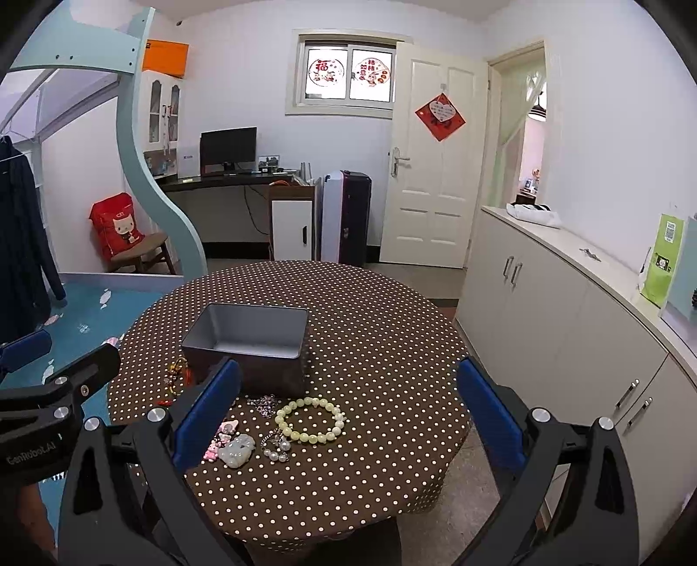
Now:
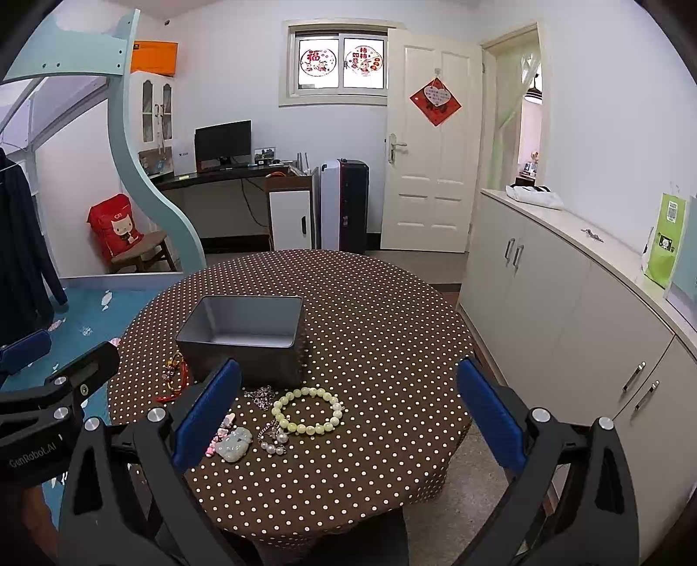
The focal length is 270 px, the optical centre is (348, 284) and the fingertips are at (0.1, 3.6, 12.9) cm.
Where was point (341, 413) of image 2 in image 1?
[343, 423]
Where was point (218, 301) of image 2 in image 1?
[224, 309]
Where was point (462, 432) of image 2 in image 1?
[459, 444]
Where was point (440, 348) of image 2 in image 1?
[439, 363]
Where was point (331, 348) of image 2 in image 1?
[334, 360]
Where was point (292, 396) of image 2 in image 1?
[295, 405]
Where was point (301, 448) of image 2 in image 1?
[303, 456]
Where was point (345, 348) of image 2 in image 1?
[347, 360]
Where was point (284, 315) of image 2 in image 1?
[290, 326]
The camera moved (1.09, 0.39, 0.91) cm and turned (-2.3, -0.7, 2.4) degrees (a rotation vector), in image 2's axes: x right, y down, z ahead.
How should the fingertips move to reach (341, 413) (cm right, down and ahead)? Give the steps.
Match in image 1: (343, 423)
Lens distortion: small
With the camera's turn undone = (343, 423) rotated by (2.3, 0.7, -2.4) degrees = (352, 410)
Parallax in x = 352 - 341 = 11 px
Pixels from centre = 352 - 348 = 4 px
Depth = (focal length * move right - pixels from centre * move ahead) / parallax = (270 * 1.09 - 4 * 0.91) / 11 = (294.3 - 3.64) / 11 = 290.66 / 11 = 26.4 cm
Right of the camera: about -0.8 cm
Down from the camera: about 13.8 cm
Offset = (right, down, depth) - fingertips = (-0.8, 13.8, 26.4) - (0.1, 3.6, 12.9) = (-0.9, 10.2, 13.5) cm
Would closing now pinch that exact spot? no
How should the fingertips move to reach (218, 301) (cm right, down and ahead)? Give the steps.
Match in image 1: (224, 309)
Lens distortion: too large to triangulate
Estimated depth: about 33.2 cm
Right of the camera: about -17.4 cm
Down from the camera: about 2.4 cm
Offset = (right, down, depth) - fingertips = (-17.4, 2.4, 33.2) - (0.1, 3.6, 12.9) = (-17.5, -1.2, 20.3) cm
Would closing now pinch that exact spot? no
